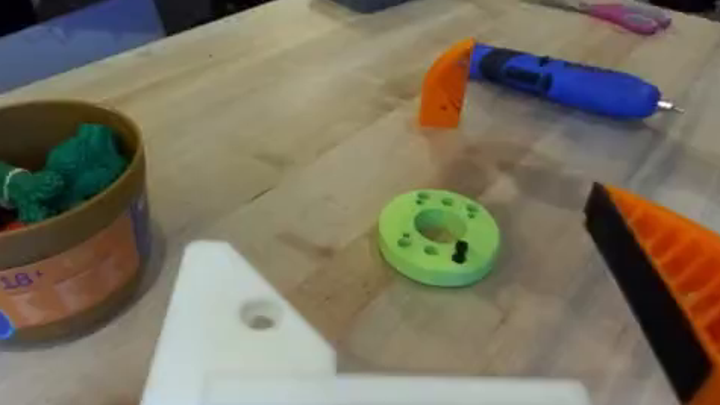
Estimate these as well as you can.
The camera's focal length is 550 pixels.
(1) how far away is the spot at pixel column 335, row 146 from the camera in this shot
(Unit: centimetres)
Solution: 51.7 centimetres.
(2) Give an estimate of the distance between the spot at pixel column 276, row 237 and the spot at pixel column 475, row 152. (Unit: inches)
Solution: 8.5 inches.
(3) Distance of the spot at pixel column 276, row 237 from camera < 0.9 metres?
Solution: Yep.
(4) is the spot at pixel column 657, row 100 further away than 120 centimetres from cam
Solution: Nope.
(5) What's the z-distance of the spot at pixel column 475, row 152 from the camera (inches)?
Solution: 20.6 inches.
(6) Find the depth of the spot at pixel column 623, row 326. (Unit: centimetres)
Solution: 37.5 centimetres.
